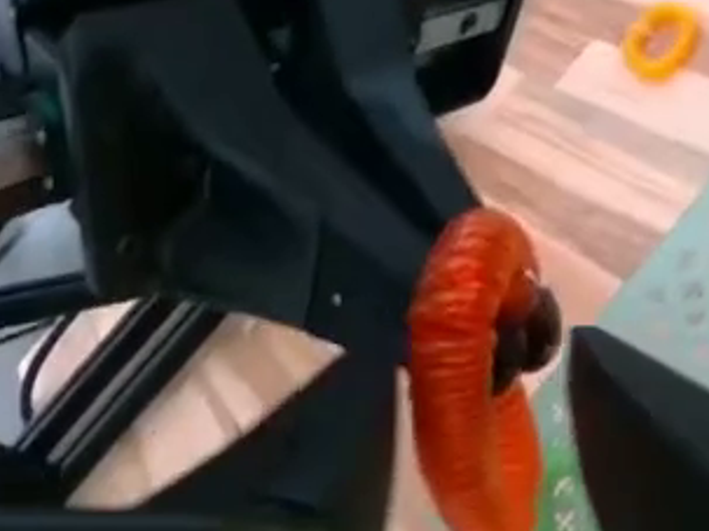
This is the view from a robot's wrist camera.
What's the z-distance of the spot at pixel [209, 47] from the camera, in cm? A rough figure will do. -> 12cm
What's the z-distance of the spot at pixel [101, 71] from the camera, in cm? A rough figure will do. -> 12cm
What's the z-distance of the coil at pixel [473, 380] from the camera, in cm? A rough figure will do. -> 10cm
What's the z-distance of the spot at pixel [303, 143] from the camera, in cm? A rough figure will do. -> 12cm
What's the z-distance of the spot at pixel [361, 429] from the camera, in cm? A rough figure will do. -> 7cm
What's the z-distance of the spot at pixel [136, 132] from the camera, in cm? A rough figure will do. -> 13cm
